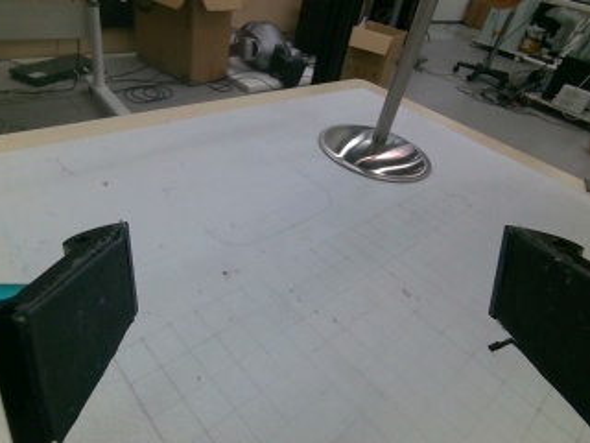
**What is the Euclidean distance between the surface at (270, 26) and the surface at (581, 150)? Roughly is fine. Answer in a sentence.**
The estimated distance from the surface at (581, 150) to the surface at (270, 26) is 217 cm.

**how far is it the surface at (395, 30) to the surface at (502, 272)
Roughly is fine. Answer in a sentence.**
Between the surface at (395, 30) and the surface at (502, 272), the distance is 311 cm.

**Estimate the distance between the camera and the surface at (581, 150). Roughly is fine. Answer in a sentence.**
The surface at (581, 150) is at a depth of 268 cm.

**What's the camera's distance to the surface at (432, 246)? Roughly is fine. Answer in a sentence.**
Judging by eye, the surface at (432, 246) is 39 cm from the camera.

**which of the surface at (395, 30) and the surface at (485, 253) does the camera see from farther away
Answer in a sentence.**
Seen from the camera, of the surface at (395, 30) and the surface at (485, 253) the further one is the surface at (395, 30).

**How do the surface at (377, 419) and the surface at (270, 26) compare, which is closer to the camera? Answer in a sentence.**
Out of the surface at (377, 419) and the surface at (270, 26), closest to the camera is the surface at (377, 419).

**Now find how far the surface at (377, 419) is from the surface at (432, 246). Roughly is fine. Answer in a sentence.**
The distance of the surface at (432, 246) from the surface at (377, 419) is about 20 cm.

